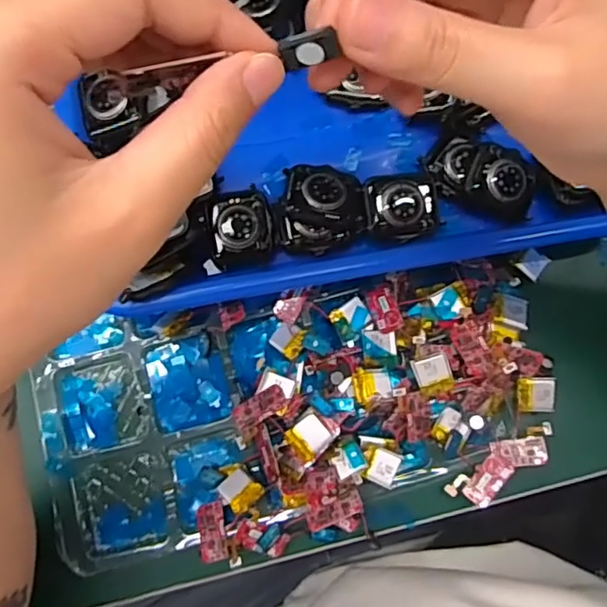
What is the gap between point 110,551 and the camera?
0.33 metres

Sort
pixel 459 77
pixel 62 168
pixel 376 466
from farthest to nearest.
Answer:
pixel 376 466, pixel 459 77, pixel 62 168

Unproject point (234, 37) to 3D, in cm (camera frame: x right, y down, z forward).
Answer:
(-1.7, -6.5, 14.6)

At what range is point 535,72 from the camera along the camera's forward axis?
148mm

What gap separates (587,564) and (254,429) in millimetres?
272

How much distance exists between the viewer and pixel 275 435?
32.3cm

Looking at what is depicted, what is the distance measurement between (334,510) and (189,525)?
0.263ft

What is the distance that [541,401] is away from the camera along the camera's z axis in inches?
12.85

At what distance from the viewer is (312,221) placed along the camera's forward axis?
334mm

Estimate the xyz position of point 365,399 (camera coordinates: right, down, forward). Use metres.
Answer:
(0.033, 0.051, 0.319)

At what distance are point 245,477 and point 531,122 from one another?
0.779 ft

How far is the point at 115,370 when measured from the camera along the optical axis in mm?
343

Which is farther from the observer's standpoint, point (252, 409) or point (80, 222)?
point (252, 409)

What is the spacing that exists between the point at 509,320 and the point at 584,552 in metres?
0.21

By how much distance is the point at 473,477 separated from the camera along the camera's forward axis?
0.32 m

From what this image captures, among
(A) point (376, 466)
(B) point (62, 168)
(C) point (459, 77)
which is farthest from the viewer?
(A) point (376, 466)

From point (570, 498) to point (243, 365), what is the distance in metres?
0.27

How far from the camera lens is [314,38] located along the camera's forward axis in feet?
0.49

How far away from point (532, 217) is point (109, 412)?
0.26m

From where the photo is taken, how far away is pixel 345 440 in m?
0.33

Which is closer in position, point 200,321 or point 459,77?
point 459,77

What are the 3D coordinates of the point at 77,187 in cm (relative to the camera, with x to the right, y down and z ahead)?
(-4.9, -2.5, 13.1)

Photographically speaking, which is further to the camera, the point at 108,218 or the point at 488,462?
the point at 488,462
